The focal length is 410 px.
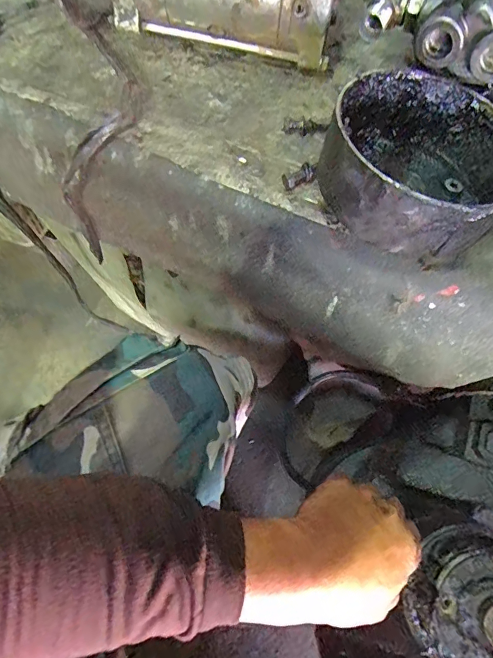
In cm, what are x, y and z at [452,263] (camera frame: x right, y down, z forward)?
(12.7, -4.0, 24.4)

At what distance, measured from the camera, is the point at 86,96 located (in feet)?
1.015

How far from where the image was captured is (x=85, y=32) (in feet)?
1.127

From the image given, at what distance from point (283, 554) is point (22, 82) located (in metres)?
0.391

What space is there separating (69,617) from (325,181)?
0.924ft

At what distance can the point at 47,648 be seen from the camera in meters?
0.230

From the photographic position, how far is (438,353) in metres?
0.270

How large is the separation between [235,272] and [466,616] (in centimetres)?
30.6

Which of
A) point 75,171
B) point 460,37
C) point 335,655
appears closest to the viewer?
point 460,37

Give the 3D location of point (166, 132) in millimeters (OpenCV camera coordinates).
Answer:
(-56, -139, 287)

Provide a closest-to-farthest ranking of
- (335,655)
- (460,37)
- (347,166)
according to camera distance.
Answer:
(347,166)
(460,37)
(335,655)

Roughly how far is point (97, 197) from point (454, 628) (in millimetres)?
422

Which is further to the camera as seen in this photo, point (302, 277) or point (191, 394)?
point (191, 394)

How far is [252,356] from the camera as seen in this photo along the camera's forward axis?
0.575 metres

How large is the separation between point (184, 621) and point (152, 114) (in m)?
0.337

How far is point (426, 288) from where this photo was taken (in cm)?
24.7

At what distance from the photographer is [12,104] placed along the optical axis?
30.9 cm

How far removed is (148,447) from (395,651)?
35.3 cm

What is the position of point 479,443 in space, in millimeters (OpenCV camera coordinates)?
(234, 115, 400)

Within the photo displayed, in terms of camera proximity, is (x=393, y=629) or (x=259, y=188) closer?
(x=259, y=188)

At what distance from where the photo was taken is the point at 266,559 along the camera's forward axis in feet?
0.867

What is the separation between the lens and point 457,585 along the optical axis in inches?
11.84

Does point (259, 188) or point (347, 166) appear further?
point (259, 188)
